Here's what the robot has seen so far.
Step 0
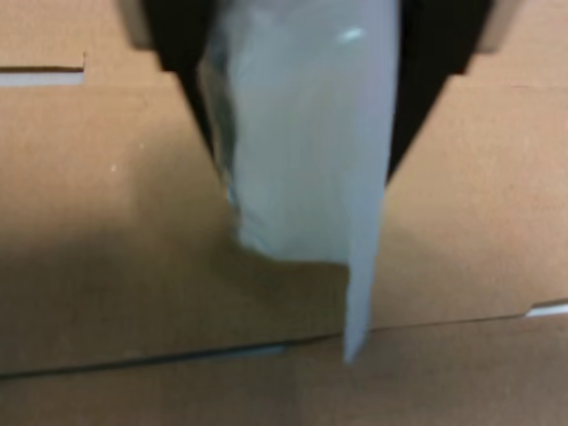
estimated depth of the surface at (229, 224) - 12 cm
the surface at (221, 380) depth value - 10 cm
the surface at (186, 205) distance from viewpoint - 12 cm
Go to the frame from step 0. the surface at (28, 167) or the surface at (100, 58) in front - The surface at (28, 167)
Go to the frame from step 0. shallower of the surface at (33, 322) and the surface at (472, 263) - The surface at (33, 322)
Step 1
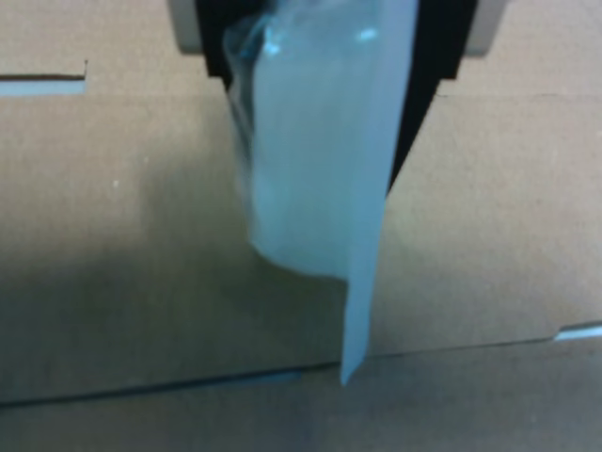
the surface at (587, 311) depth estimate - 12 cm
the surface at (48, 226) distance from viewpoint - 12 cm
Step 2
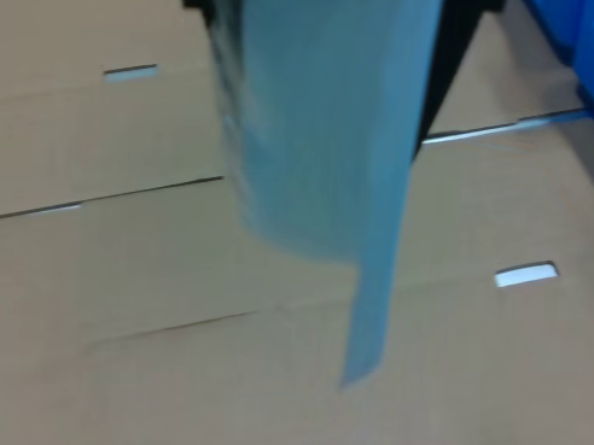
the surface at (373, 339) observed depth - 30 cm
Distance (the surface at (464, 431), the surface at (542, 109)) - 18 cm
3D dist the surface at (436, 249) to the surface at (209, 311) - 10 cm
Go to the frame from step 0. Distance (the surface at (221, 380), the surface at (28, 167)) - 6 cm
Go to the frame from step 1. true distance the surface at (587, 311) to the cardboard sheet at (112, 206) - 10 cm
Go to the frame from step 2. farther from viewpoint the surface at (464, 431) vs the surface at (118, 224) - The surface at (118, 224)
